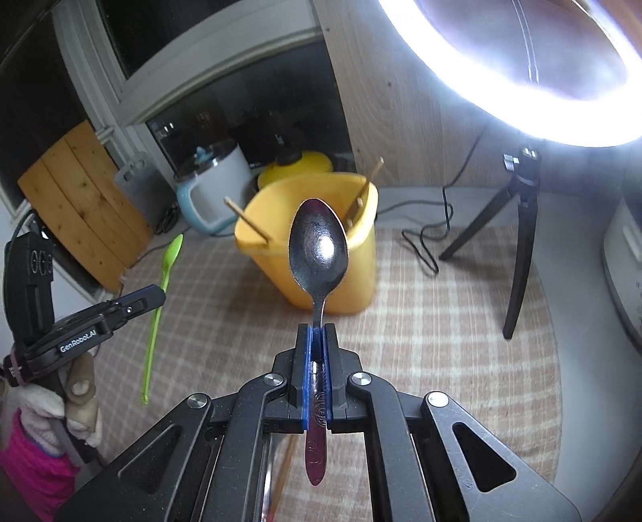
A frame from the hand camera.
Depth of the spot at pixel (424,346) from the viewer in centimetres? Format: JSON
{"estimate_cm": 25.8}

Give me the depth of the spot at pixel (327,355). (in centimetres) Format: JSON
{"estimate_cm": 9.6}

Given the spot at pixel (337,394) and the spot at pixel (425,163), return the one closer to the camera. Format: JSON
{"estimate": "spot at pixel (337,394)"}

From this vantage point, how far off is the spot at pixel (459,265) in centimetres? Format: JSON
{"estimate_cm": 31.0}

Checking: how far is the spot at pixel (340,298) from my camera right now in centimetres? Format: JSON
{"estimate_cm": 28.2}

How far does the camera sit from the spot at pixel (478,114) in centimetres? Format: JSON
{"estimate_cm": 30.4}

